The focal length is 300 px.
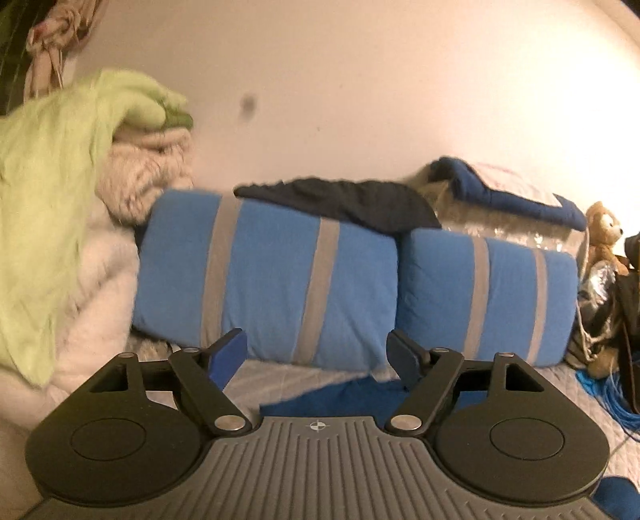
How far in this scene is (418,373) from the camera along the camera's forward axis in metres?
0.097

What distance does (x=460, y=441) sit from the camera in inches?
1.95

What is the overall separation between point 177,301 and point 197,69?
0.830m

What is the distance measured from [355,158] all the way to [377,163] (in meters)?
0.073

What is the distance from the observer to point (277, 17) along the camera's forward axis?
2.507 feet

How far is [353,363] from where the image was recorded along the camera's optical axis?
0.617 m

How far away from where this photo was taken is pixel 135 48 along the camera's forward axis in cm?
77.6

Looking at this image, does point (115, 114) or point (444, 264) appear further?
point (444, 264)

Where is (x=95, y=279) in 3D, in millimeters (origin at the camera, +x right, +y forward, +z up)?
(-364, 383, -20)

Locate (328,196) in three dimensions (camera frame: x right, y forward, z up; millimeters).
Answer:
(24, 664, 161)

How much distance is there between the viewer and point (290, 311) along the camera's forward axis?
58.3 centimetres

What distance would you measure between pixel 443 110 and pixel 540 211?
0.466 meters

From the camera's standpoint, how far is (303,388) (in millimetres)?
563

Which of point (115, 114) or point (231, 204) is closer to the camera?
point (115, 114)

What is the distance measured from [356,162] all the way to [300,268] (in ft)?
1.572

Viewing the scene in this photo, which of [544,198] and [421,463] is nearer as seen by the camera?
[421,463]

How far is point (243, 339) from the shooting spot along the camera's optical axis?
0.127m

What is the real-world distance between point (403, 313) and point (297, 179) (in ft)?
1.422

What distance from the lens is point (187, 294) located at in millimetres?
544

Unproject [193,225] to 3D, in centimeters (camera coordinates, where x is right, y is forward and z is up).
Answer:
(-25.2, 56.1, 8.5)

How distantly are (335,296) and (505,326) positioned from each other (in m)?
0.447

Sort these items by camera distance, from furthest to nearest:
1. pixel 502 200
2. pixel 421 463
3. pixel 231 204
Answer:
1. pixel 502 200
2. pixel 231 204
3. pixel 421 463

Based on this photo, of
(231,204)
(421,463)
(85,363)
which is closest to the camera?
(421,463)
